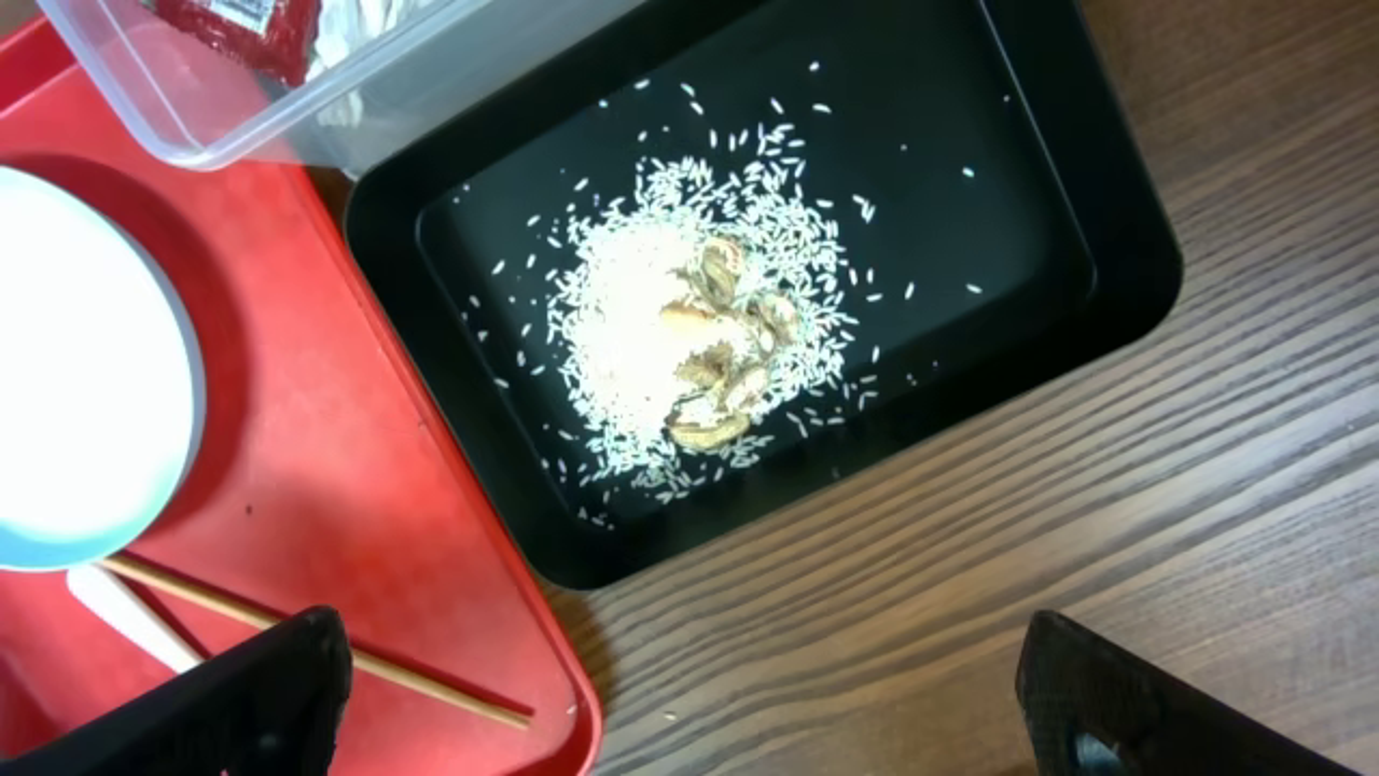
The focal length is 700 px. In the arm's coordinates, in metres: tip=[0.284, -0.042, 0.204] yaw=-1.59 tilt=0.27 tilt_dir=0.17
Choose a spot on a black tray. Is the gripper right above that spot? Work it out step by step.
Black tray: pixel (974, 132)
Where the gripper would land: (712, 391)
Gap right in the image ≈ 0.103 m
Gap up in the image ≈ 0.104 m
Image right, in the arm's axes = (cos(yaw), sin(yaw)) = (cos(-1.59), sin(-1.59)) = (-0.019, -1.000)
Image up, in the arm's axes = (-sin(yaw), cos(yaw)) = (1.000, -0.019)
Move = gap right × image right + gap up × image up = 0.103 × (-0.019, -1.000) + 0.104 × (1.000, -0.019) = (0.102, -0.105) m
Target = tip + move = (0.284, -0.042) + (0.102, -0.105) = (0.386, -0.147) m
Distance to move = √(0.102² + (-0.105)²) = 0.146 m
Lined up (within 0.02 m)? 0.146 ≥ 0.02, so no
